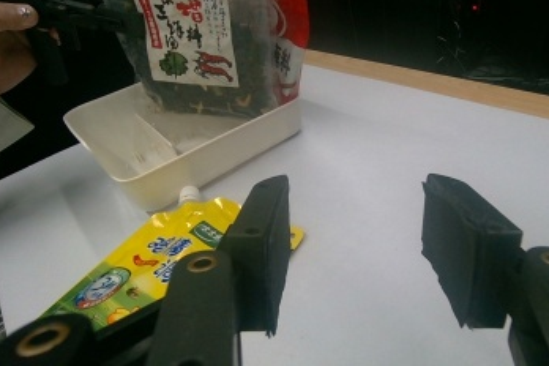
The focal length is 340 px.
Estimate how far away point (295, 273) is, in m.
0.276
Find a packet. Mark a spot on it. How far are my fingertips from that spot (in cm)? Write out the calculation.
Where the fingertips would meet: pixel (354, 196), depth ≈ 11.2 cm
Packet: pixel (215, 59), depth ≈ 35.4 cm
Forward = object depth - fingertip depth = 35.4 - 11.2 = 24.2 cm
Right of the fingertips ≈ -12.5 cm
Down from the fingertips ≈ -12.8 cm
Straight-line distance = sqrt(forward^2 + right^2 + down^2) = sqrt(24.2^2 + (-12.5)^2 + (-12.8)^2) = 30.1 cm
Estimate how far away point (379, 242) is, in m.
0.288
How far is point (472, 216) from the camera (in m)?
0.074
